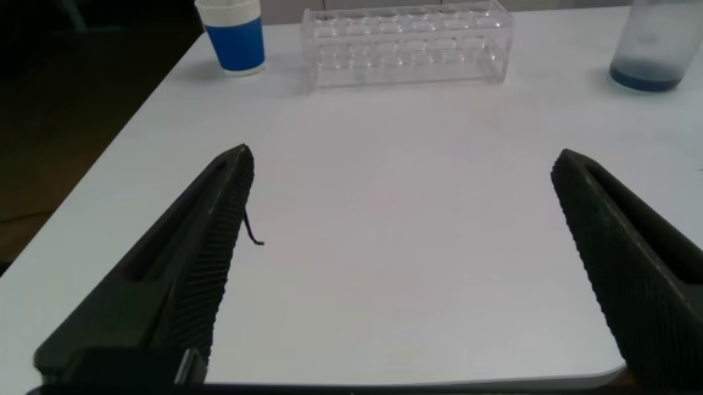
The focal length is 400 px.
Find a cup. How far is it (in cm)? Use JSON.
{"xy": [230, 16], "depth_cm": 46.2}
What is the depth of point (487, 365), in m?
0.22
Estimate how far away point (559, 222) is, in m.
0.30
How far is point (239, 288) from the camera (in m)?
0.27
